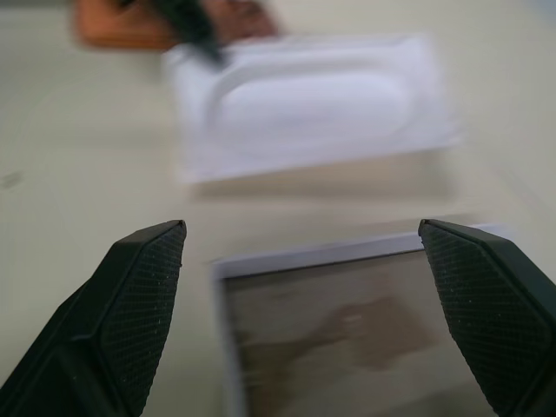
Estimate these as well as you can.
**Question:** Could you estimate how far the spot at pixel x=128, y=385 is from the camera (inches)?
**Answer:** 2.5

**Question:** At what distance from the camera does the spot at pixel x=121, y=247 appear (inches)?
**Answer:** 2.8

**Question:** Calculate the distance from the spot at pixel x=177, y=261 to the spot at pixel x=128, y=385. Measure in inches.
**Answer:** 1.4

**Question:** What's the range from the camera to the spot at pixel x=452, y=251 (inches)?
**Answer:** 3.3

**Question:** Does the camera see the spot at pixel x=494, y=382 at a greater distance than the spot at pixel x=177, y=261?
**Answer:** no

